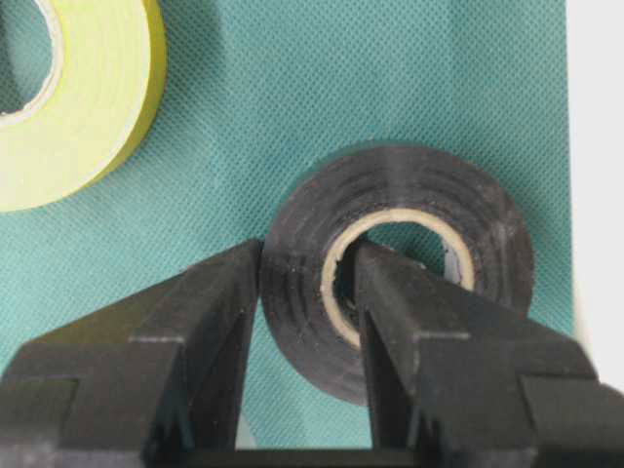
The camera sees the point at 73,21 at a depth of 13.2 centimeters.
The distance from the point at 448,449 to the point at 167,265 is 10.8 centimeters.
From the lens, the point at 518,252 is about 14.4 centimeters away.
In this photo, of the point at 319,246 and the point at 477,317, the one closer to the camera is the point at 477,317.
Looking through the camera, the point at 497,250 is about 14.4 centimeters away.
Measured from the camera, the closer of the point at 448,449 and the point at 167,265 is the point at 448,449.
